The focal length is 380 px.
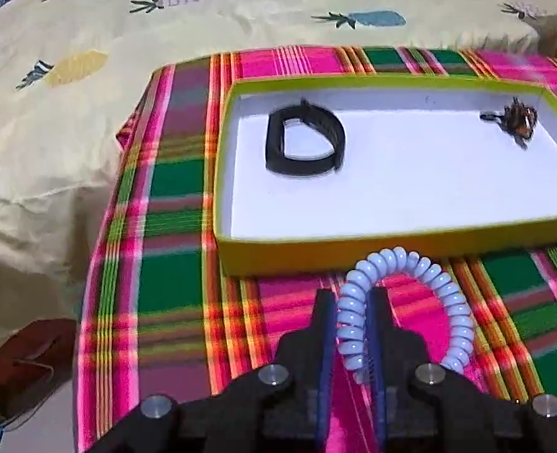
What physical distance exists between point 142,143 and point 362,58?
22.7 cm

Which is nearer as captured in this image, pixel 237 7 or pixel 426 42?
pixel 426 42

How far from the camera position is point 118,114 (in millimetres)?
430

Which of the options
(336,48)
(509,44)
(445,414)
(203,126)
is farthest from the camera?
(509,44)

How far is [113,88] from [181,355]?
0.426 m

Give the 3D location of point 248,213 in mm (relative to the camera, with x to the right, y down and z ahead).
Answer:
(-19, -8, 233)

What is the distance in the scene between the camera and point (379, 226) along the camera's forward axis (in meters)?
0.221

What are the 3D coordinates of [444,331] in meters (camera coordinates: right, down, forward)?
(0.083, 0.056, 0.178)

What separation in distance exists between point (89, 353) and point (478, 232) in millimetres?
217

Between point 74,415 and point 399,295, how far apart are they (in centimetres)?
18.5

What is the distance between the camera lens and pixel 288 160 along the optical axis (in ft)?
0.804

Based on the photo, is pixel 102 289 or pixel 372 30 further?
pixel 372 30

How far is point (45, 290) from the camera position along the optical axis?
0.419 metres

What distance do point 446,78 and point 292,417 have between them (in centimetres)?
29.2

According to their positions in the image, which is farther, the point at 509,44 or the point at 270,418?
the point at 509,44

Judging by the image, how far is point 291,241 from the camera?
0.589 ft

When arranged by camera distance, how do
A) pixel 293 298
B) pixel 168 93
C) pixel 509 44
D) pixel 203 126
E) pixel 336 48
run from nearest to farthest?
pixel 293 298, pixel 203 126, pixel 168 93, pixel 336 48, pixel 509 44

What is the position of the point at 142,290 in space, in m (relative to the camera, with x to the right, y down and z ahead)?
(-0.076, 0.036, 0.202)

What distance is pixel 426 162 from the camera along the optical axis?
0.836 ft

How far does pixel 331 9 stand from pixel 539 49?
48.4 cm

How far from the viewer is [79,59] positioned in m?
0.553

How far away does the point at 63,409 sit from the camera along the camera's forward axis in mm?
616

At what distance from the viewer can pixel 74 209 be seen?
0.389 meters
